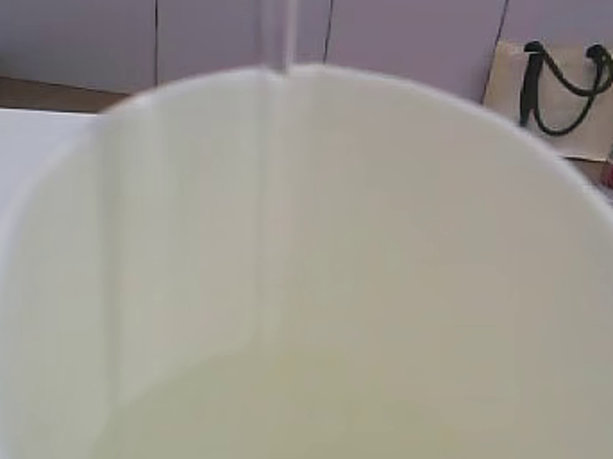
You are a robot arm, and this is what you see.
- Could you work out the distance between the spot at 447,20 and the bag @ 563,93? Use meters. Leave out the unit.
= 0.36
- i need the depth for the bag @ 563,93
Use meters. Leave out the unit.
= 2.22
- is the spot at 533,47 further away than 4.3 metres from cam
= no
